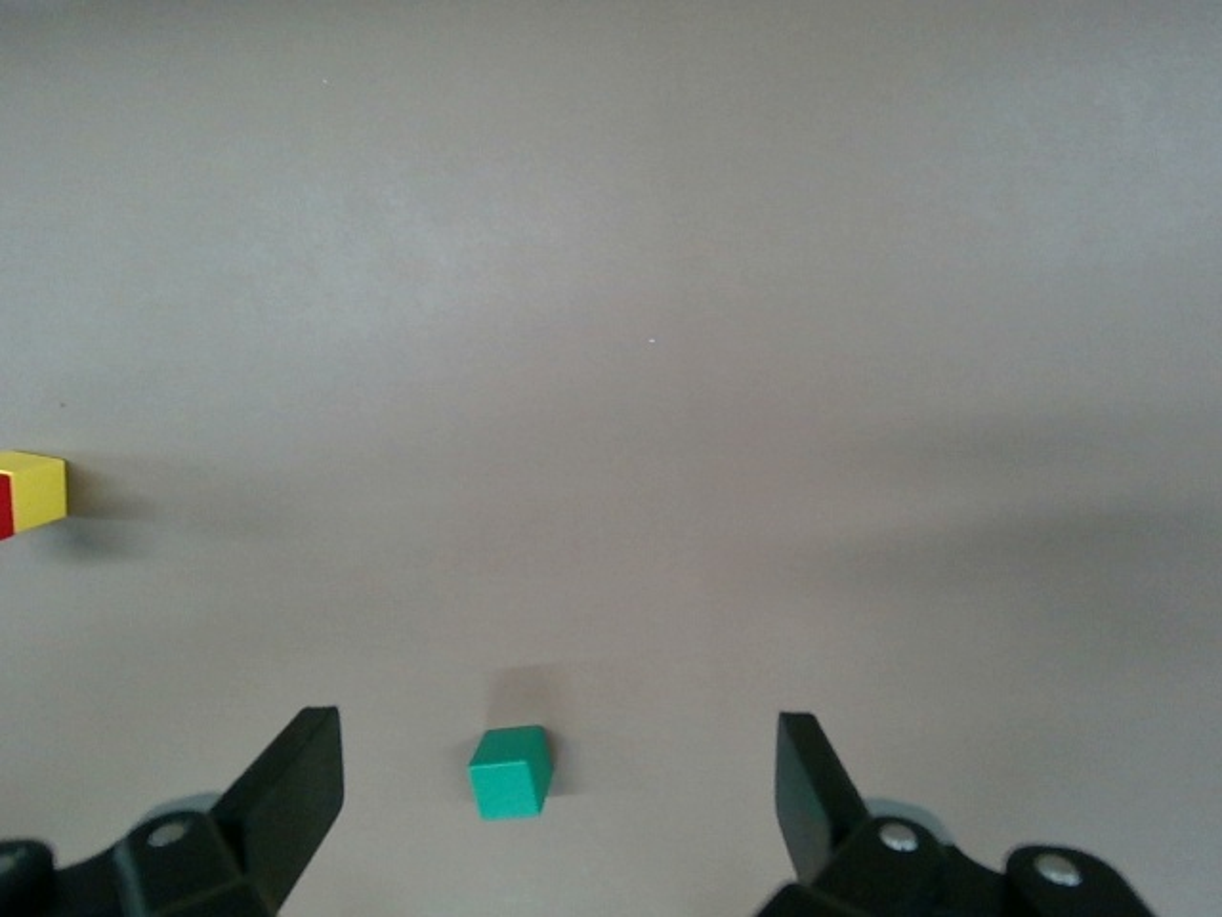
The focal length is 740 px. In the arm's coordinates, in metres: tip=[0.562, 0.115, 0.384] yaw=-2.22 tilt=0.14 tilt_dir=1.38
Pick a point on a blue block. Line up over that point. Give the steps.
Blue block: at (510, 763)
Where the gripper would land: (661, 449)
Gap right in the image ≈ -0.113 m
Gap up in the image ≈ -0.239 m
Image right, in the arm's axes = (cos(yaw), sin(yaw)) = (cos(-2.22), sin(-2.22)) = (-0.605, -0.797)
Image up, in the arm's axes = (-sin(yaw), cos(yaw)) = (0.797, -0.605)
Move = gap right × image right + gap up × image up = -0.113 × (-0.605, -0.797) + (-0.239) × (0.797, -0.605) = (-0.122, 0.235) m
Target = tip + move = (0.562, 0.115) + (-0.122, 0.235) = (0.440, 0.350) m
Length of the move = √((-0.122)² + 0.235²) = 0.265 m
Lined up before moving (within 0.02 m)? 0.265 ≥ 0.02, so no
